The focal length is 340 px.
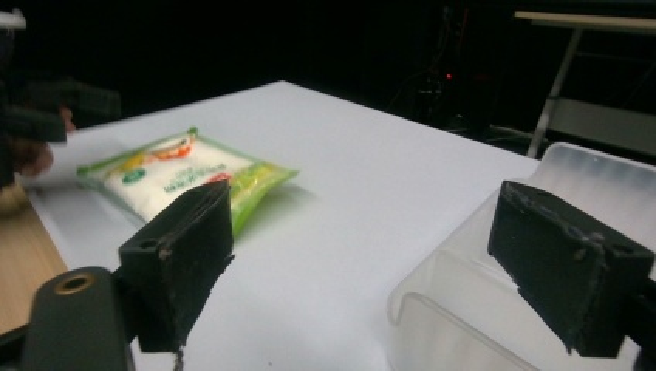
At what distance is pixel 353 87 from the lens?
198.1 cm

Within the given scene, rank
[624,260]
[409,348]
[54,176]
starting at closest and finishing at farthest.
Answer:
[624,260]
[409,348]
[54,176]

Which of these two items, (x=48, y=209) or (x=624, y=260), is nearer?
(x=624, y=260)

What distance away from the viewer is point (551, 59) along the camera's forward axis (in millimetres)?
1871

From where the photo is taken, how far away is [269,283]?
0.902 ft

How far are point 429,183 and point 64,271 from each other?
0.382 meters

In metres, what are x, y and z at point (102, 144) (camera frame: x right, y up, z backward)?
(-0.324, 0.059, -0.482)

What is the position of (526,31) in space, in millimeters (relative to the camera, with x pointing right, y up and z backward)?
(1119, 862, -1873)

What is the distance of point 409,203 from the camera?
0.373 metres

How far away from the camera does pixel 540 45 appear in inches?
73.56

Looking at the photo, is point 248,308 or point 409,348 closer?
point 409,348

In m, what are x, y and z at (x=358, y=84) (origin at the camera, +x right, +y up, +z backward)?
(0.184, 0.603, -2.008)

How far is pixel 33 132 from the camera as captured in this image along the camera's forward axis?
270mm

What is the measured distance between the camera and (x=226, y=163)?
1.243 feet

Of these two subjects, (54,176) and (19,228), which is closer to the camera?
(19,228)

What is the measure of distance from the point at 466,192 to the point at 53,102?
452 mm

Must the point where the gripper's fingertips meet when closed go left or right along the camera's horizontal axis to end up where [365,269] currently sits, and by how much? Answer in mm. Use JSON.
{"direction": "right", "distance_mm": 24}

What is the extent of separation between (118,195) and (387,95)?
1.760 meters

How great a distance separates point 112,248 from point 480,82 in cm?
211.2

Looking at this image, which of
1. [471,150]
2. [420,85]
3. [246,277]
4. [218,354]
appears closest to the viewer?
[218,354]

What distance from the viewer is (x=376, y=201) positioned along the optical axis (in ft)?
1.227

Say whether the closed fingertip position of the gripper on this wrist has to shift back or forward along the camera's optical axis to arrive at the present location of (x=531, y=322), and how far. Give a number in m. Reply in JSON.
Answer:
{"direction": "forward", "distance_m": 0.072}

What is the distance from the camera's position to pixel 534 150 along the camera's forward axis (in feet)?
5.282

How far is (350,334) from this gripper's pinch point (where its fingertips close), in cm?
15.9

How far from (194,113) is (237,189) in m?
0.318

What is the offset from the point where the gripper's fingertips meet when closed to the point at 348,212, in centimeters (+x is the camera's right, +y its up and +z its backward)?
(1.4, -2.3, -24.4)

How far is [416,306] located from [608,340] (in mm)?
93
